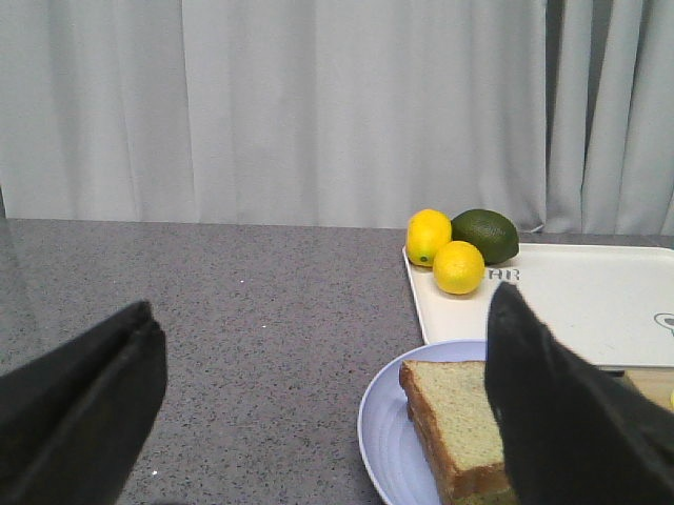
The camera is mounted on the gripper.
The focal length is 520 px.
Given 5 centimetres, is the spot at (491,389) nearer the camera than that?
no
Depth comparison between the spot at (424,465) and the spot at (597,477): which is farther?
the spot at (424,465)
camera to the spot at (178,44) distance pls
Give it in centimeters. A rough figure will do. Spell it out.
sixty-nine centimetres
Guess how far the spot at (176,396) is from the lens. Give it in centimeters. A rough figure will do. Spell it out.
forty-three centimetres
Which is at a greater distance from the camera, the spot at (602,287) or the spot at (331,438)?
the spot at (602,287)
